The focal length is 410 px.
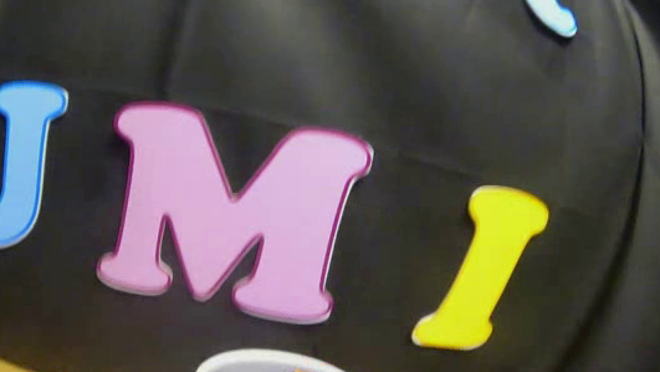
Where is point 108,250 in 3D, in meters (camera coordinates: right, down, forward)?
(-0.332, 0.113, 0.529)

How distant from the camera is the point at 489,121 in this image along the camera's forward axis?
1.990ft

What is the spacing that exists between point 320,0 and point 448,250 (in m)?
0.467

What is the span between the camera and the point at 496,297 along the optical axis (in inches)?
25.90

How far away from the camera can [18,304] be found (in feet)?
1.682

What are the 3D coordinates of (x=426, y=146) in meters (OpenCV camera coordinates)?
(0.150, -0.067, 0.592)

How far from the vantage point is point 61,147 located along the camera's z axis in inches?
19.39

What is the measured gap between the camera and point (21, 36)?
0.447 m

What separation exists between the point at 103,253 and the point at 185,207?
0.162 m

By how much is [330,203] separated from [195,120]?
0.759 ft

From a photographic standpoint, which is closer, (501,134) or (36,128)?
(36,128)

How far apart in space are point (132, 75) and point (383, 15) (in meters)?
0.386

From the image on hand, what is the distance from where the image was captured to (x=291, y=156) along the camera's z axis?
55.3 cm

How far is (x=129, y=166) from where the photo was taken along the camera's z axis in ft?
1.691

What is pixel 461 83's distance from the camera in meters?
0.589

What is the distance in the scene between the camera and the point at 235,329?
0.585m

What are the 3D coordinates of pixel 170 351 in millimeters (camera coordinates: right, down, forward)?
(-248, 318, 574)

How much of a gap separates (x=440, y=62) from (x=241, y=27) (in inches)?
11.88

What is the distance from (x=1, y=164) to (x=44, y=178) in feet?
0.279
